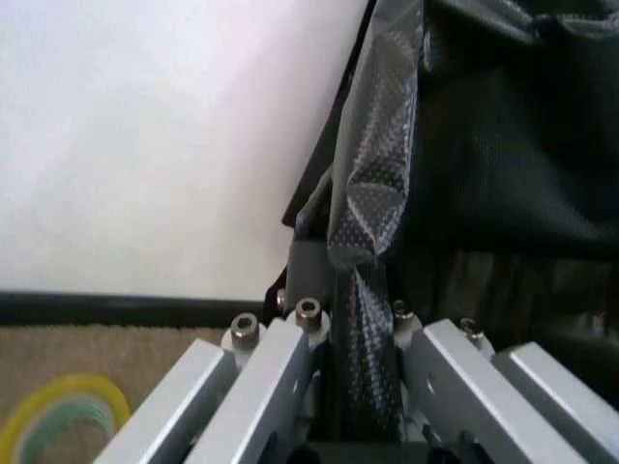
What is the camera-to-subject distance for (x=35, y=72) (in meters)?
0.25

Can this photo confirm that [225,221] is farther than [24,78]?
Yes

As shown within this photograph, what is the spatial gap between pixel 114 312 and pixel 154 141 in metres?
0.23

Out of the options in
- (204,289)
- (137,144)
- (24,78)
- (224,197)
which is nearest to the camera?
(24,78)

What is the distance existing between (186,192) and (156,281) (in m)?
0.13

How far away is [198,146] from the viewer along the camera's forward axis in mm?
330

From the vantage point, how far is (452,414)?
0.07 meters

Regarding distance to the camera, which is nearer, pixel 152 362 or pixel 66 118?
pixel 66 118

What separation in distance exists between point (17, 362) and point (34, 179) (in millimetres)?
200

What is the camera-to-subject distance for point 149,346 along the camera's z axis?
45.8 centimetres

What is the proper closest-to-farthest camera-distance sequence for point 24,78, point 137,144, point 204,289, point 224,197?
point 24,78, point 137,144, point 224,197, point 204,289

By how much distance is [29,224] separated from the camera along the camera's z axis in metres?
0.33

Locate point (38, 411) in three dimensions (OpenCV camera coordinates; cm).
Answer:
(-29.6, 14.4, 33.7)

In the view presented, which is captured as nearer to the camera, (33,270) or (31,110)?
(31,110)

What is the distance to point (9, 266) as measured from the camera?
35.4 centimetres

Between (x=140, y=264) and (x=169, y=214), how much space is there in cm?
7.9

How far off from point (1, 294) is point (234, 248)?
0.28 m

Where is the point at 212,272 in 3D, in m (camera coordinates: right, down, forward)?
(-0.139, 0.040, 0.447)

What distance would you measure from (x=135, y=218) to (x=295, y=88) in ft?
0.71

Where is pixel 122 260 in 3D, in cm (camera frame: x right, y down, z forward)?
(-23.7, 2.5, 39.2)

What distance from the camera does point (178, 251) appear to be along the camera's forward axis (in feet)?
1.34

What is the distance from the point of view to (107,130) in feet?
0.97

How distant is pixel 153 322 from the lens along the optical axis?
1.536ft
